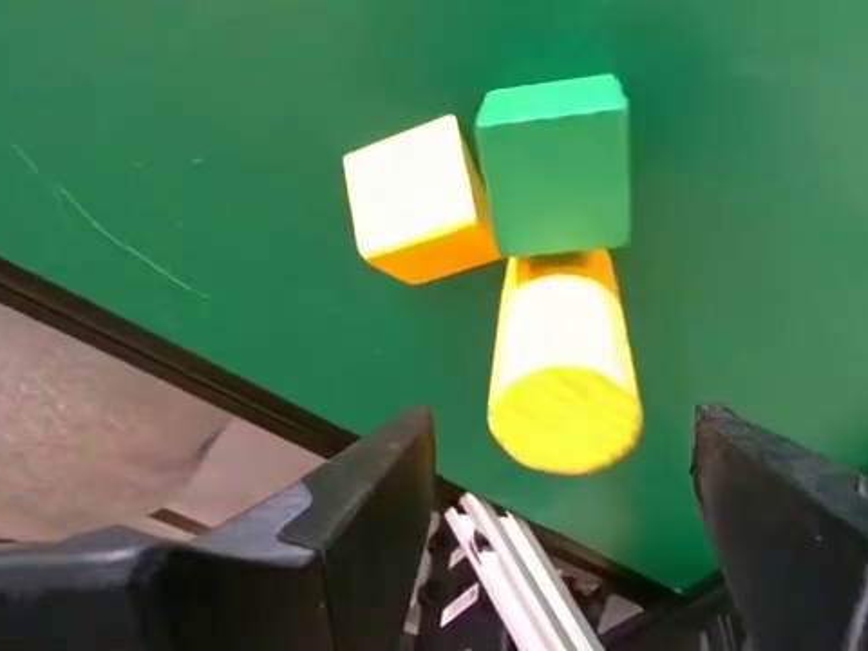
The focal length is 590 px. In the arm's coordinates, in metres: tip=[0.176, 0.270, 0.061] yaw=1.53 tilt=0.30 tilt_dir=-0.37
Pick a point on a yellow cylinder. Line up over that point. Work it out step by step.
Yellow cylinder: at (559, 362)
Where the gripper would land: (570, 386)
Gap right in the image ≈ -0.002 m
Gap up in the image ≈ 0.005 m
Image right, in the arm's axes = (cos(yaw), sin(yaw)) = (cos(1.53), sin(1.53)) = (0.041, 0.999)
Image up, in the arm's axes = (-sin(yaw), cos(yaw)) = (-0.999, 0.041)
Move = gap right · image right + gap up · image up = -0.002 · (0.041, 0.999) + 0.005 · (-0.999, 0.041) = (-0.005, -0.002) m
Target = tip + move = (0.176, 0.270) + (-0.005, -0.002) = (0.171, 0.268) m
Length of the move = √((-0.005)² + (-0.002)²) = 0.005 m
Already lined up (within 0.02 m)? 0.005 < 0.02, so yes
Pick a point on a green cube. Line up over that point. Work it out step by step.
Green cube: at (552, 163)
Where the gripper would land: (570, 386)
Gap right in the image ≈ -0.006 m
Gap up in the image ≈ 0.034 m
Image right, in the arm's axes = (cos(yaw), sin(yaw)) = (cos(1.53), sin(1.53)) = (0.041, 0.999)
Image up, in the arm's axes = (-sin(yaw), cos(yaw)) = (-0.999, 0.041)
Move = gap right · image right + gap up · image up = -0.006 · (0.041, 0.999) + 0.034 · (-0.999, 0.041) = (-0.034, -0.005) m
Target = tip + move = (0.176, 0.270) + (-0.034, -0.005) = (0.142, 0.265) m
Length of the move = √((-0.034)² + (-0.005)²) = 0.034 m
Already lined up (within 0.02 m)? 0.034 ≥ 0.02, so no
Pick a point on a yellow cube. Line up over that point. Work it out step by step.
Yellow cube: at (415, 199)
Where the gripper would land: (570, 386)
Gap right in the image ≈ -0.040 m
Gap up in the image ≈ 0.018 m
Image right, in the arm's axes = (cos(yaw), sin(yaw)) = (cos(1.53), sin(1.53)) = (0.041, 0.999)
Image up, in the arm's axes = (-sin(yaw), cos(yaw)) = (-0.999, 0.041)
Move = gap right · image right + gap up · image up = -0.040 · (0.041, 0.999) + 0.018 · (-0.999, 0.041) = (-0.020, -0.039) m
Target = tip + move = (0.176, 0.270) + (-0.020, -0.039) = (0.156, 0.231) m
Length of the move = √((-0.020)² + (-0.039)²) = 0.044 m
Already lined up (within 0.02 m)? 0.044 ≥ 0.02, so no
